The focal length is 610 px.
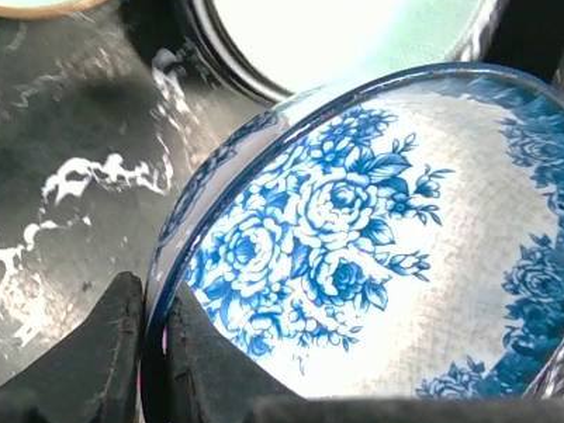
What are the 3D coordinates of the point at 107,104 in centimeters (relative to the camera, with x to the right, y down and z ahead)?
(-8.5, -5.2, 28.8)

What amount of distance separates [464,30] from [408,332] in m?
0.123

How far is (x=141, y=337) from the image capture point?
0.376ft

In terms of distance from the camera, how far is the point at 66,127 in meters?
0.281

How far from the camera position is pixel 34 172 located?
27.8 cm

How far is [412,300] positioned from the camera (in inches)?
7.52

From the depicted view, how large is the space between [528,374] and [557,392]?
0.317 metres

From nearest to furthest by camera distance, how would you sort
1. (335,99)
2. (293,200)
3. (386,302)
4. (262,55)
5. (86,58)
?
(335,99) < (293,200) < (386,302) < (262,55) < (86,58)

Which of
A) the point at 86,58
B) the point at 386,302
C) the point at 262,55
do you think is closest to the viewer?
the point at 386,302

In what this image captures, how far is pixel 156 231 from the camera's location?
311mm

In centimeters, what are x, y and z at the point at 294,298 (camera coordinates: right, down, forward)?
(0.3, 2.6, 18.6)

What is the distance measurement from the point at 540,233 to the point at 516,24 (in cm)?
21.6

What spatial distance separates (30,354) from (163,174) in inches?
4.57

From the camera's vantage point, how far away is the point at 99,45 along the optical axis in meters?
0.280

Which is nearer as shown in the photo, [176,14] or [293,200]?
[293,200]

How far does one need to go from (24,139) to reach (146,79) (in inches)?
2.62

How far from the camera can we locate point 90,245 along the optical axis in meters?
0.298

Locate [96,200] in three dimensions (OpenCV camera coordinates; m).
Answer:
(-0.093, -0.006, 0.295)

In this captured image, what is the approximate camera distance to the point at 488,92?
0.141m

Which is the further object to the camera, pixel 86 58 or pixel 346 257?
pixel 86 58

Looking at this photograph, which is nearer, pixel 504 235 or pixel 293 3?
pixel 504 235

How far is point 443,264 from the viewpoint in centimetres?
18.7

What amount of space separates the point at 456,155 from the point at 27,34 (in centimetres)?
20.0
